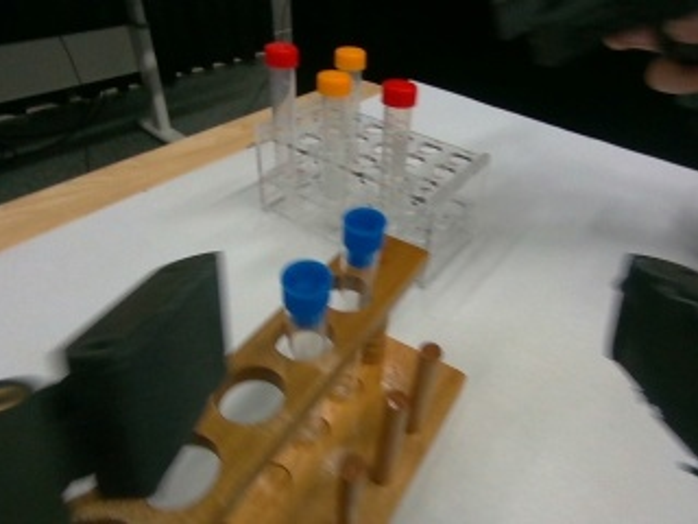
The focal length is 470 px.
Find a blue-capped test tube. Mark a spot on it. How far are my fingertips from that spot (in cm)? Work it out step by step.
Where the fingertips would meet: at (418, 289), depth ≈ 11.2 cm
Blue-capped test tube: at (306, 276), depth ≈ 15.2 cm
Forward = object depth - fingertip depth = 15.2 - 11.2 = 4.0 cm
Right of the fingertips ≈ -3.2 cm
Down from the fingertips ≈ -0.2 cm
Distance = sqrt(forward^2 + right^2 + down^2) = sqrt(4.0^2 + (-3.2)^2 + (-0.2)^2) = 5.1 cm
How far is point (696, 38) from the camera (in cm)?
24.3
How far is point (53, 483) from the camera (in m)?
0.053
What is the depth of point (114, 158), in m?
1.628
